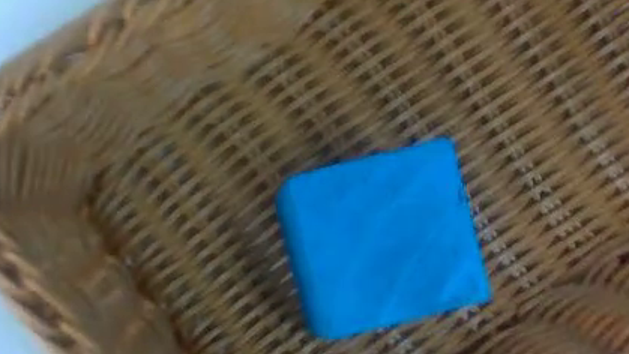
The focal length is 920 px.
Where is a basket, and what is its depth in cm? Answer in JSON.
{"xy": [102, 327], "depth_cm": 28.9}
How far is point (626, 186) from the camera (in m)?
0.324
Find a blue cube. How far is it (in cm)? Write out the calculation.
Pixel: (383, 239)
Edge pixels: (290, 264), (470, 217)
Size in pixels = √((470 − 290)² + (264 − 217)²) = 186 px
True size ≈ 5.4 cm
Distance from the camera = focal length × true size ÷ size in pixels = 920 × 5.4 ÷ 186 = 26.7 cm
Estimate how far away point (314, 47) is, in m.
0.322
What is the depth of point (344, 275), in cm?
27.0
